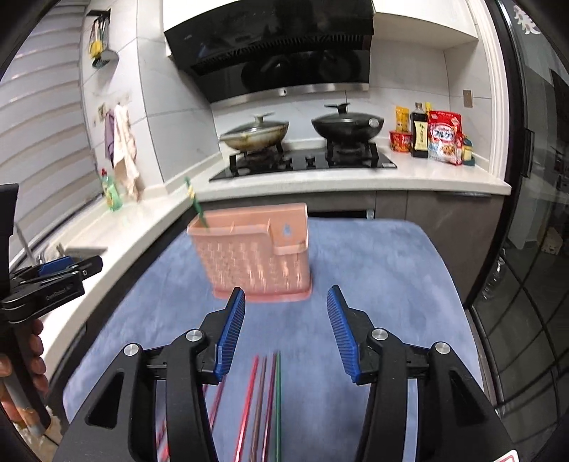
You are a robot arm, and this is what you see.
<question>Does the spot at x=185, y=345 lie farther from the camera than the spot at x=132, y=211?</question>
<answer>Nope.</answer>
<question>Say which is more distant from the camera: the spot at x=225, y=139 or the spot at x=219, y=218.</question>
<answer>The spot at x=225, y=139.</answer>
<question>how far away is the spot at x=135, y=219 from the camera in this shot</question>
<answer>About 67.5 centimeters.</answer>
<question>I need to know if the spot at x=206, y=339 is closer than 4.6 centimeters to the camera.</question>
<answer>Nope.</answer>
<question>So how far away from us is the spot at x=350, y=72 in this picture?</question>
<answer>About 82.8 centimeters.</answer>
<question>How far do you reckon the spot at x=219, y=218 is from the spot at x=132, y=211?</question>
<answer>About 68.0 centimeters.</answer>
